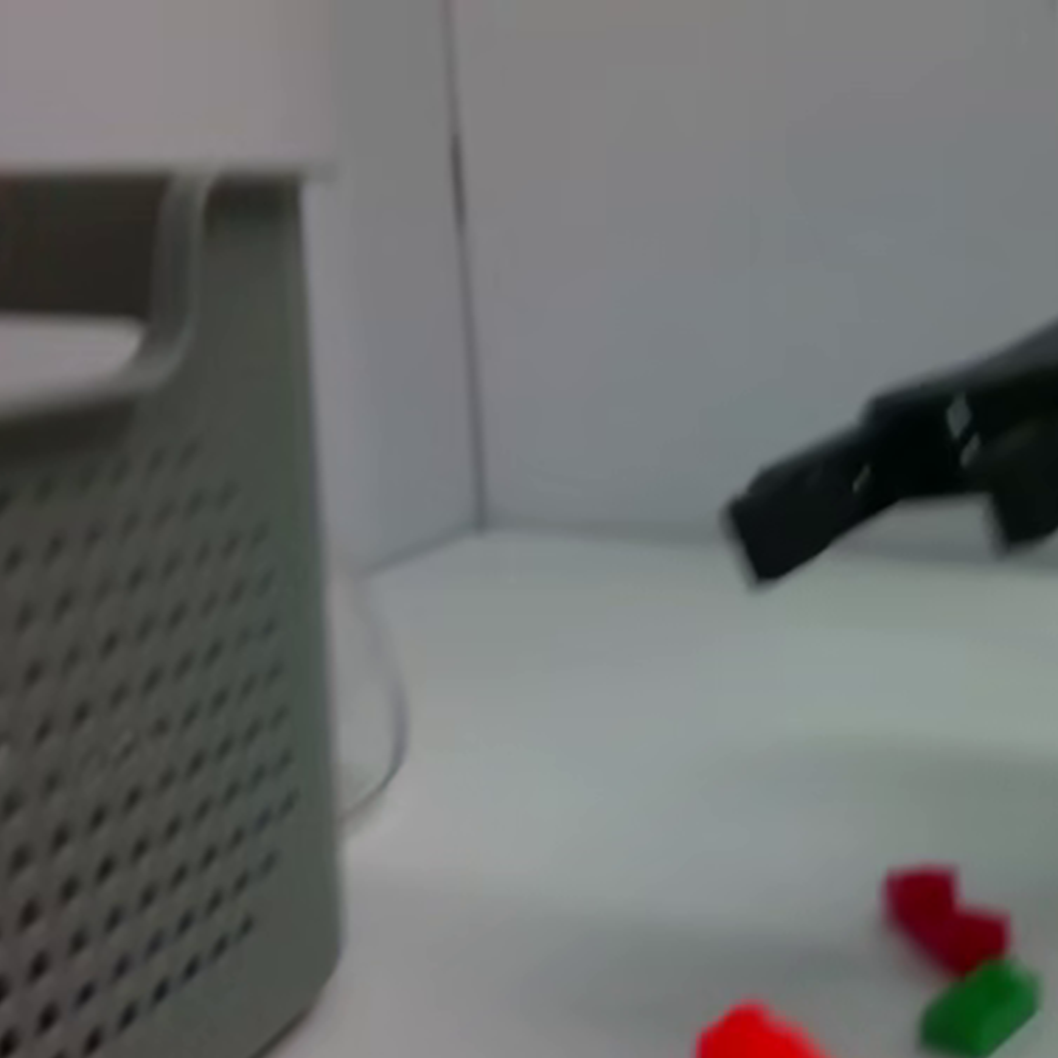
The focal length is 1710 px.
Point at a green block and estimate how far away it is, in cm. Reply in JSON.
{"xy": [969, 1022], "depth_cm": 38.2}
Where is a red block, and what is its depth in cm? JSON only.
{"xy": [759, 1053], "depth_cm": 35.1}
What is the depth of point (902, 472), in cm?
36.0
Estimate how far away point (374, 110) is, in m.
0.814
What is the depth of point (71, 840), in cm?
30.5
